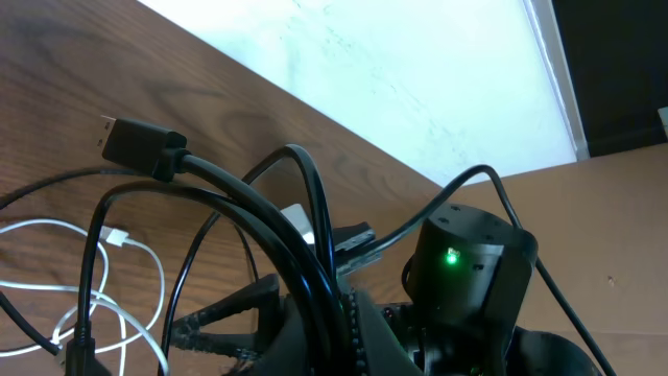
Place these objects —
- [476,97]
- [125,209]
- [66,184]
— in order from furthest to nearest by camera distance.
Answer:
[476,97]
[125,209]
[66,184]

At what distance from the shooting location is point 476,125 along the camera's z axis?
69.0cm

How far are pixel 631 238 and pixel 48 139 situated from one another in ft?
3.462

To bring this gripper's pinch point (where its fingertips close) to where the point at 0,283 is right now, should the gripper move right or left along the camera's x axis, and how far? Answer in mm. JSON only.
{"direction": "left", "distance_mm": 257}

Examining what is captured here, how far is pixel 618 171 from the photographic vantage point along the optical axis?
0.808 meters

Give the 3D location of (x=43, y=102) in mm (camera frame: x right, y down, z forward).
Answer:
(-264, -77, 302)

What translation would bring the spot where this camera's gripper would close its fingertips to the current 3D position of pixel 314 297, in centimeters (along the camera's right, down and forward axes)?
(-0.4, -0.8, -1.4)

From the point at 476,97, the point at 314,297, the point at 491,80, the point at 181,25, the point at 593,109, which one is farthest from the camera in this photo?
the point at 593,109

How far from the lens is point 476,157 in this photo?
84.1 centimetres

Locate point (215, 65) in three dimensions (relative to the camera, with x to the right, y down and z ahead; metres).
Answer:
(-0.166, -0.169, 0.463)

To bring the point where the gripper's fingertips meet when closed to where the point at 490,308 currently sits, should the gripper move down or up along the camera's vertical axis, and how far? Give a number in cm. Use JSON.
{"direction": "down", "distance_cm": 3.5}

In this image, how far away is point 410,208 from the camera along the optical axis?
0.854 meters

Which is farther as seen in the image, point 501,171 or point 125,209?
point 501,171

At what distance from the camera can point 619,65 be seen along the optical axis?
602 millimetres

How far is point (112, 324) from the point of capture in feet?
1.017

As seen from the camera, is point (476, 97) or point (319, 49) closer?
point (319, 49)

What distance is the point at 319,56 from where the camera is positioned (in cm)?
49.1

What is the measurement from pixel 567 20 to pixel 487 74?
0.134 meters

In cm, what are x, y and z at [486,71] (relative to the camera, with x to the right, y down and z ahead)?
(23.3, -18.1, 52.4)

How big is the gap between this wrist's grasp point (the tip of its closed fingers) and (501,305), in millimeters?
141

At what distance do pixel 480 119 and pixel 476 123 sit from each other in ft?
0.061

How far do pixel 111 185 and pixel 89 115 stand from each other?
7.1 centimetres

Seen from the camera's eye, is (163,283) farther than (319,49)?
No

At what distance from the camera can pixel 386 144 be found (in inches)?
30.17

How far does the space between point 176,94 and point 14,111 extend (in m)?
0.155

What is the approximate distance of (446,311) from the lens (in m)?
0.200

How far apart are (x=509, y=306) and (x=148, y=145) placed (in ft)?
0.652
